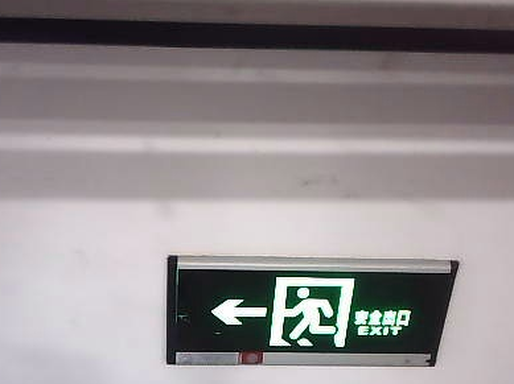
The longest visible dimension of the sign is 36.3 centimeters.
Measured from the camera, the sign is 78.1 centimeters away.
